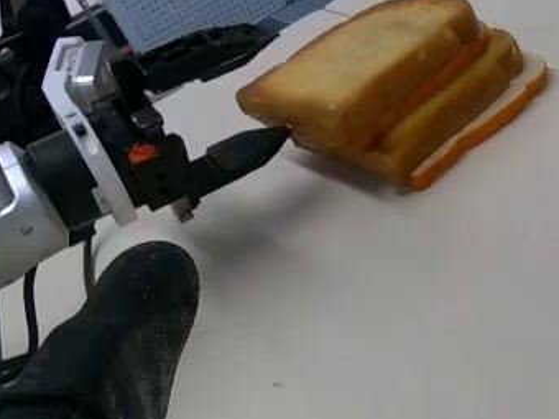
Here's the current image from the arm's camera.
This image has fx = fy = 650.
* **range to the spot at (32, 391):** 67mm
* **distance between the spot at (32, 391) and the spot at (74, 91):** 310mm
* **the spot at (4, 194) z-depth:** 329mm
* **distance between the spot at (456, 235) and the spot at (4, 194):** 227mm
* **front-most of the spot at (385, 329), the spot at (74, 91):** the spot at (385, 329)
* **more distant: the spot at (456, 235) or the spot at (293, 66):** the spot at (293, 66)
